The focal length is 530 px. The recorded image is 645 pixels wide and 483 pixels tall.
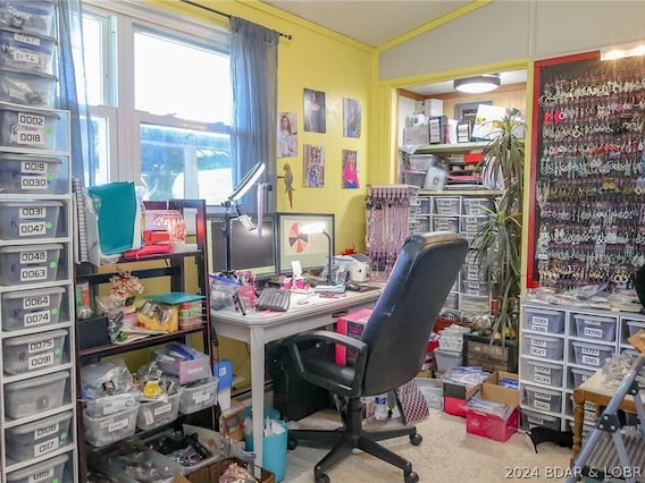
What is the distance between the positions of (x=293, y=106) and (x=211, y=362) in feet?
5.81

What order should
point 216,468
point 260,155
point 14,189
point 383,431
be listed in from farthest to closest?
point 260,155, point 383,431, point 216,468, point 14,189

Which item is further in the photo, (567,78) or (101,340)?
(567,78)

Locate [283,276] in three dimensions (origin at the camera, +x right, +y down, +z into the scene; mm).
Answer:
(-226, 199, 3034)

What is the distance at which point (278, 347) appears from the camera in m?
2.69

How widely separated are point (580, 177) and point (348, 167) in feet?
5.08

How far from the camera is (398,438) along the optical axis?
8.99 ft

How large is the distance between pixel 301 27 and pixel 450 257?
200 centimetres

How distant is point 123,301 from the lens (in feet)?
7.19

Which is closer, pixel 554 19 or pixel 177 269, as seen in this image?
pixel 177 269

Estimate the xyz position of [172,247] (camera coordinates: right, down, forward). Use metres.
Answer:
(-0.65, 0.03, 2.27)

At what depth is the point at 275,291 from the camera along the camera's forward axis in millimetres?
2681

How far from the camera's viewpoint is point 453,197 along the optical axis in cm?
420

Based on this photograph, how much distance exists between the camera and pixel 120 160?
8.31ft

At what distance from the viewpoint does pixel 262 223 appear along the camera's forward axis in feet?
9.39

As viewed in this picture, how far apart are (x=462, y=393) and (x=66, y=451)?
210 cm

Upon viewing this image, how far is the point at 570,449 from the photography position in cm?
270

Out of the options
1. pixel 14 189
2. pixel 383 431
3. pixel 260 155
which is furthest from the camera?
pixel 260 155

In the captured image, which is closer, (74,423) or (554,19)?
(74,423)

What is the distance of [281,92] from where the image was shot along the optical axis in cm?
330

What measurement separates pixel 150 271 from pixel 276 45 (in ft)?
5.18

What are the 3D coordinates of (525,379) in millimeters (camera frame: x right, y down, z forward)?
(1100, 749, 2878)

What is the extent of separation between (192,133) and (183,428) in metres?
1.55
